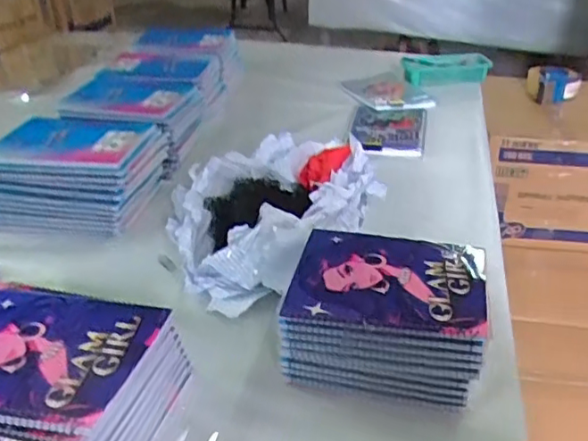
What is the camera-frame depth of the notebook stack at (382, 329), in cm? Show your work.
Edges: (277, 319), (488, 319)
Physical span parallel to the image plane ~ 22.6 cm
Apparent span = 488 - 277 = 211 px
Focal length ~ 590 px
Depth = focal length * physical span / apparent span = 590 * 22.6 / 211 = 63.2 cm
